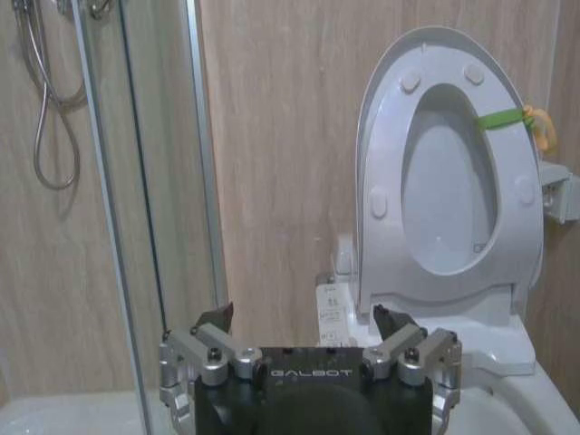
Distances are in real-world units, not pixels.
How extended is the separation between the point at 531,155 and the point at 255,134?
0.711 m

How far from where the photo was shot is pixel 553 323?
945mm

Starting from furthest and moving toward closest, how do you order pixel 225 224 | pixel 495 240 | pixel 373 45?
pixel 225 224
pixel 373 45
pixel 495 240

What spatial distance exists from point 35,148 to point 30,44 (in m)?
0.237

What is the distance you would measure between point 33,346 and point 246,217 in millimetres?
852

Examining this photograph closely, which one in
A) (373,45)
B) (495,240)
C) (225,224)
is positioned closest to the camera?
(495,240)

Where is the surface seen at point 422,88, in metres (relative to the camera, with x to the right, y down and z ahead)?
(0.274, -0.206, 0.612)

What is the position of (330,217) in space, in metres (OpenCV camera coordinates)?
(0.127, -0.004, 0.981)

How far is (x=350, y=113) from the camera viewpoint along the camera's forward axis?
3.044 feet

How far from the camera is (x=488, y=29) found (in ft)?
2.928

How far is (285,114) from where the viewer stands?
932mm

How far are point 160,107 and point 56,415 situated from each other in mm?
901

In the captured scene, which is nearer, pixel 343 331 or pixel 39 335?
pixel 343 331

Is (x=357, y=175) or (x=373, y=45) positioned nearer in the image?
(x=357, y=175)

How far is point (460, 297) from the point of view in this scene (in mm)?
650

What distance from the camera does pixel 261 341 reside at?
3.429 ft

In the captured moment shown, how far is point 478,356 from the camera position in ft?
2.140

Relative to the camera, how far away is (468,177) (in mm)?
662

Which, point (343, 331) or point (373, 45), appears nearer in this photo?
point (343, 331)

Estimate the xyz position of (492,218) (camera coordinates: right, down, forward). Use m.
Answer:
(0.449, 0.000, 0.652)

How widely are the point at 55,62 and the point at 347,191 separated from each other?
97.4cm

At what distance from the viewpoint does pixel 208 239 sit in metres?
0.973

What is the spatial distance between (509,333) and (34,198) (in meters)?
1.429
